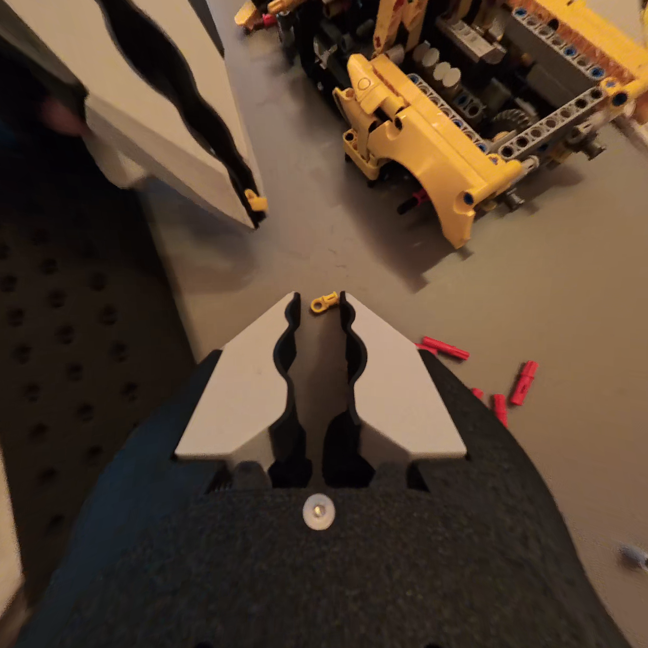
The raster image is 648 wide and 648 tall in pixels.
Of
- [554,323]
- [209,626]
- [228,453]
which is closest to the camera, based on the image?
[209,626]

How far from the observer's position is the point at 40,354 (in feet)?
0.46

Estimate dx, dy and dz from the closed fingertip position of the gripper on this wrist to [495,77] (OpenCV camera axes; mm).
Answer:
(98, -123, 1)

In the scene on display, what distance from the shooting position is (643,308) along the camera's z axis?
14.1 centimetres

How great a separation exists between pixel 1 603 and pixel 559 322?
1.011 ft

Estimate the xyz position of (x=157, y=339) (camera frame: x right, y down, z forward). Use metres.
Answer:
(-0.087, 0.008, 0.142)

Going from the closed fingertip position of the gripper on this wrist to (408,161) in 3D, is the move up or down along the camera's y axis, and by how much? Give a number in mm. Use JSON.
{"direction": "up", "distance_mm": 59}

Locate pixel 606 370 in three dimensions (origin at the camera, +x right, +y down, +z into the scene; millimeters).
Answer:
(142, 23, 136)

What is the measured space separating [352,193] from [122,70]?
11.5 centimetres

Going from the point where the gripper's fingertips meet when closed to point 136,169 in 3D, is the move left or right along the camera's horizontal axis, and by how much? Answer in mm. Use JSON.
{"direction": "left", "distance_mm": 82}

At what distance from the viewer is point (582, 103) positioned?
0.396 feet

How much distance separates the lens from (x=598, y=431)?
0.429 feet

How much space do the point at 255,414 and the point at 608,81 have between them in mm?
201

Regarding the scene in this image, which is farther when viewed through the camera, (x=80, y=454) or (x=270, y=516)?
(x=80, y=454)

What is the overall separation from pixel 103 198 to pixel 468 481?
0.22m

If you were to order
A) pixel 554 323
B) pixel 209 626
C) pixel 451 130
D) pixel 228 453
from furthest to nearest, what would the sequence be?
pixel 554 323, pixel 451 130, pixel 228 453, pixel 209 626

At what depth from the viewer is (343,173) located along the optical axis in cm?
17.2

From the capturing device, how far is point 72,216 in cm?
15.6

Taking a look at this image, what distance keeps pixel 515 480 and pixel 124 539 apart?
7.8 cm

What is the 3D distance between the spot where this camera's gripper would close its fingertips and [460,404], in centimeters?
9.4

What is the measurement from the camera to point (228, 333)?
6.15 inches

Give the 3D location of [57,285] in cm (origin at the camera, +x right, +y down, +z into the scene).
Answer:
(-14.4, -2.1, 14.7)

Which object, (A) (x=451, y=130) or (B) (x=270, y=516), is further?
(A) (x=451, y=130)

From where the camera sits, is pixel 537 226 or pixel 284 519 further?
pixel 537 226

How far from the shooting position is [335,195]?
6.66 inches

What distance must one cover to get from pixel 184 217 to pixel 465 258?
0.17m

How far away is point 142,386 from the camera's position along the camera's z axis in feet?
0.44
